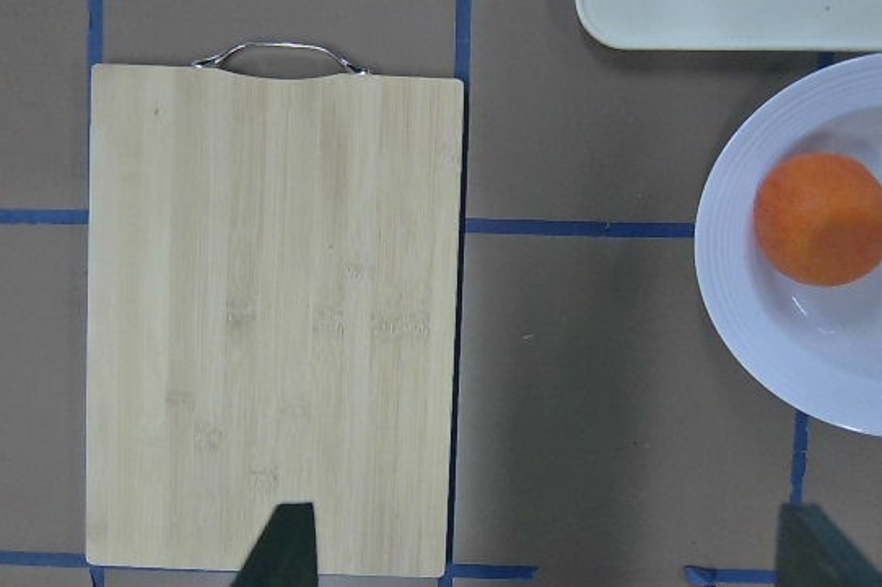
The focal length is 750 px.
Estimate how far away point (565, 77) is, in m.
0.501
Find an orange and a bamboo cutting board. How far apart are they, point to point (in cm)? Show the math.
Orange: pixel (822, 212), depth ≈ 45.5 cm
Bamboo cutting board: pixel (274, 243), depth ≈ 49.6 cm
Offset in the image plane ≈ 34.2 cm
Depth offset = 49.6 - 45.5 = 4.1 cm
Distance = sqrt(offset in the image plane^2 + depth offset^2) = sqrt(34.2^2 + 4.1^2) = 34.4 cm
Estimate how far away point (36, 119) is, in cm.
50.1
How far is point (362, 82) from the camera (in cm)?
49.1
